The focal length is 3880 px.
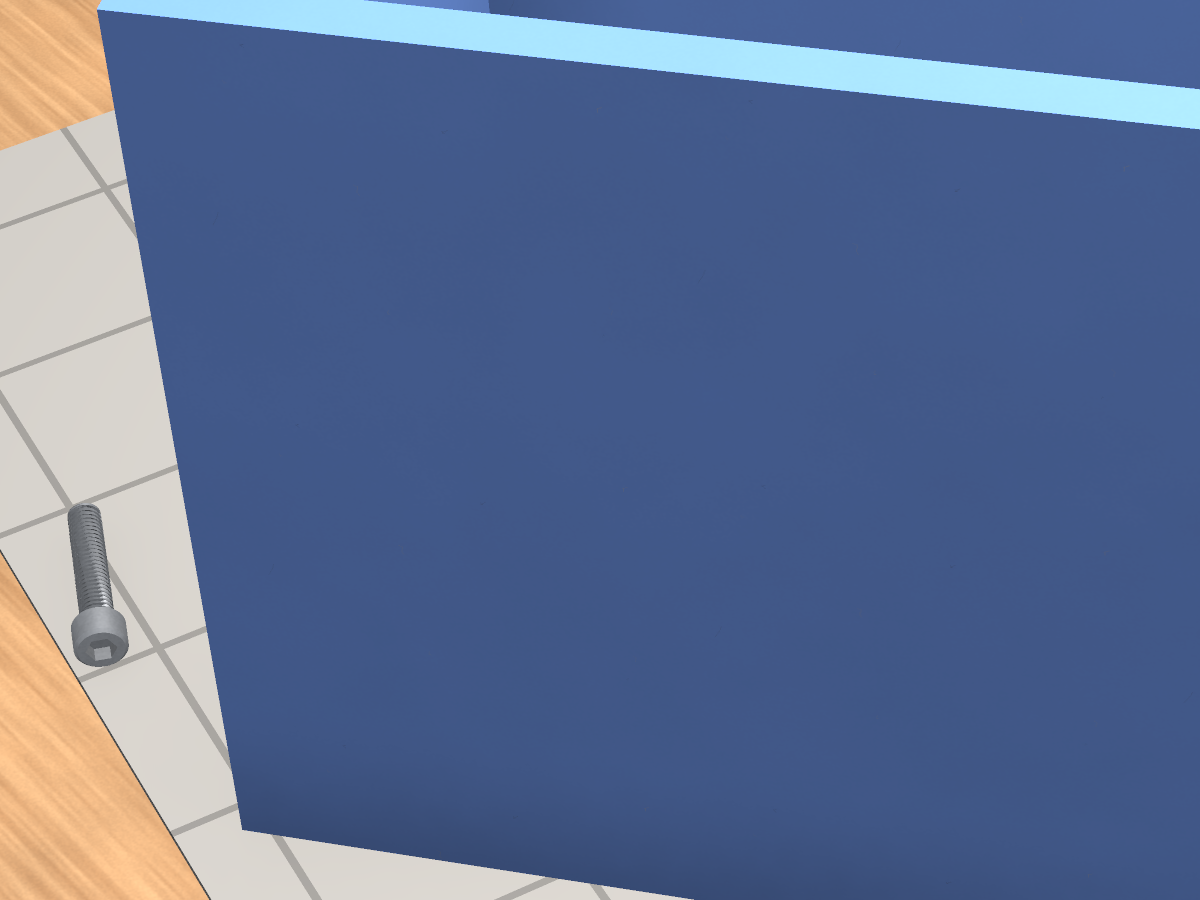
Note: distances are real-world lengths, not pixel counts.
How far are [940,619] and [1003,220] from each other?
0.332ft

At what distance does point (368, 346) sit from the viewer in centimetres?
72.6

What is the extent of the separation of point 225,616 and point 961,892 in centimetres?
16.0

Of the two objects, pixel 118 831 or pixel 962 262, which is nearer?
pixel 962 262

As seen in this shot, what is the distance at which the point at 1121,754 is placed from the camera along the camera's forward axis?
0.753m

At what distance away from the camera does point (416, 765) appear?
807 millimetres

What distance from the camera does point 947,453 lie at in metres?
0.709

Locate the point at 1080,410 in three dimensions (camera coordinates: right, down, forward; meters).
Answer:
(0.086, -0.007, 0.694)

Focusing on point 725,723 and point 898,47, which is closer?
point 725,723

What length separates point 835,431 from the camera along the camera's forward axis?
2.336 feet

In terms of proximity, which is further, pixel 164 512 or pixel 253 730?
pixel 164 512

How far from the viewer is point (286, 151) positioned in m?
0.697

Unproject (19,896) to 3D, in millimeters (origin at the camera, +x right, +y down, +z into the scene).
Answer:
(-124, 95, 828)

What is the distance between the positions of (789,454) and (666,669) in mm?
68

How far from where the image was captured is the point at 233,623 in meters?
0.790

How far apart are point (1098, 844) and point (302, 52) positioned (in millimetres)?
231

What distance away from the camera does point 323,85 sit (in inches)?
26.94
